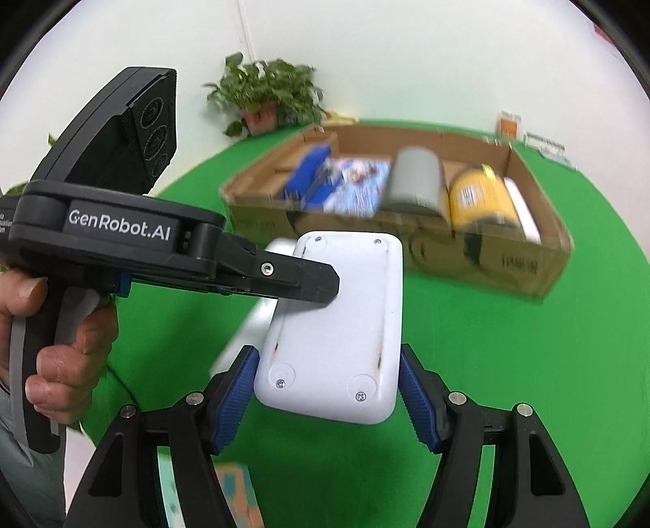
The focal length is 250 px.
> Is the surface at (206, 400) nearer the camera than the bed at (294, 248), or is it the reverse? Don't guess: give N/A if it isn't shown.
N/A
> Find a potted plant. Give the pixel, then the depth in inches. Don't guess: give N/A if it isn't shown.
(264, 98), 33.3 in
> what depth is the surface at (450, 401) at
(in inches)
2.8 in
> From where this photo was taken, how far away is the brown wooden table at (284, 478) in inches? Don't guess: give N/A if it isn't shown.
N/A
